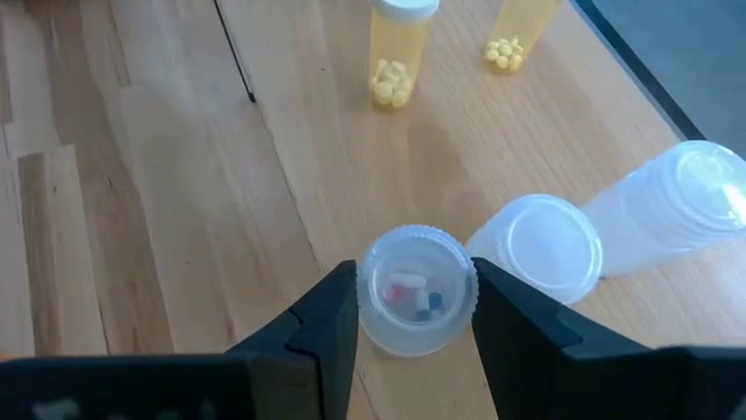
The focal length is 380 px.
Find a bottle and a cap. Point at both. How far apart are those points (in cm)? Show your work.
Bottle: pixel (671, 208), depth ~ 11.7 cm
Cap: pixel (417, 273), depth ~ 10.1 cm
Offset in the image plane ~ 8.3 cm
Depth offset = 11.7 - 10.1 = 1.6 cm
Distance = sqrt(offset in the image plane**2 + depth offset**2) = sqrt(8.3**2 + 1.6**2) = 8.5 cm
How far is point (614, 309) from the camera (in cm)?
16.1
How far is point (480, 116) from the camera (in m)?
0.191
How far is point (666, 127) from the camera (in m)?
0.199
